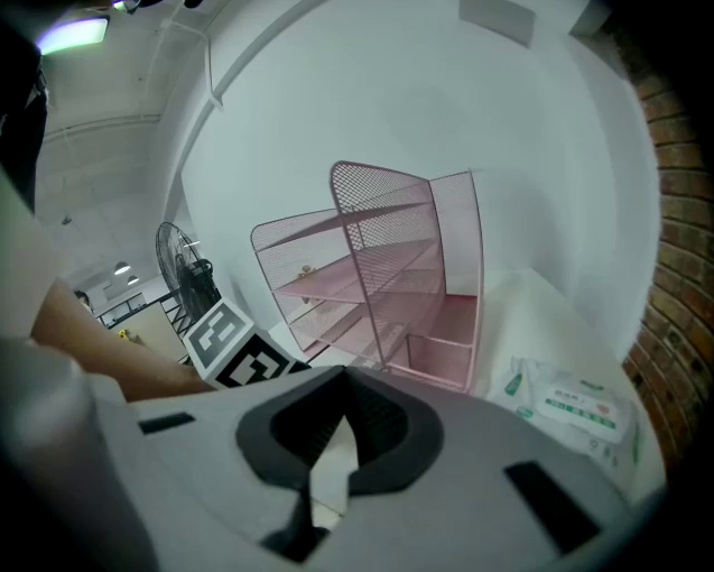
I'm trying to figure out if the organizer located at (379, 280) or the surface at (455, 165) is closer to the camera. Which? The organizer located at (379, 280)
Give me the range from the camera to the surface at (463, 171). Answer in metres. 0.372 m
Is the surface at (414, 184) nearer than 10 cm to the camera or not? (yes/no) No
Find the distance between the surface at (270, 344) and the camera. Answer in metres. 0.138 m
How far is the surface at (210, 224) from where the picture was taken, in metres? 1.019 m
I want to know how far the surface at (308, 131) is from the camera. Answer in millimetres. 481 mm
